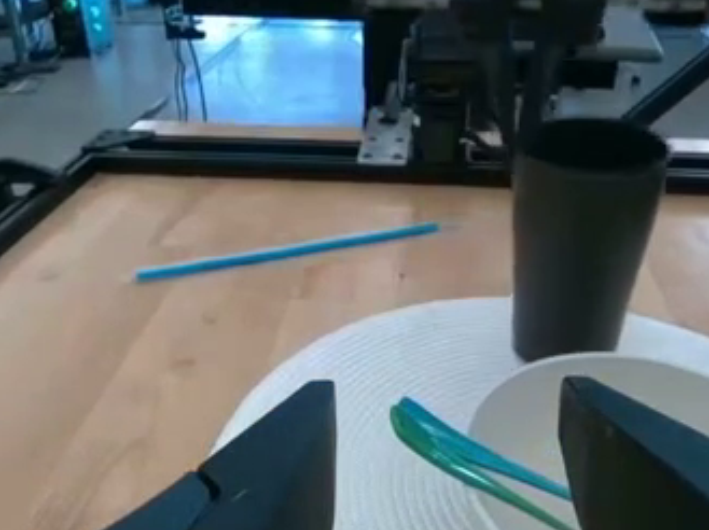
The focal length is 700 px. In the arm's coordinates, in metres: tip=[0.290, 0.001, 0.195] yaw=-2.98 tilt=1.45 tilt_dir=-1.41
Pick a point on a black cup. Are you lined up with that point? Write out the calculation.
Black cup: at (572, 304)
Going straight down, the gripper lands: below the picture
Offset right in the picture ≈ 0.098 m
Offset up in the picture ≈ 0.253 m
Picture right, in the arm's axes = (cos(yaw), sin(yaw)) = (cos(-2.98), sin(-2.98)) = (-0.987, -0.161)
Picture up, in the arm's axes = (-sin(yaw), cos(yaw)) = (0.161, -0.987)
Move = offset right × picture right + offset up × picture up = 0.098 × (-0.987, -0.161) + 0.253 × (0.161, -0.987) = (-0.056, -0.265) m
Target = tip + move = (0.290, 0.001) + (-0.056, -0.265) = (0.234, -0.264) m
Length of the move = √((-0.056)² + (-0.265)²) = 0.271 m
Lined up (within 0.02 m)? 0.271 ≥ 0.02, so no
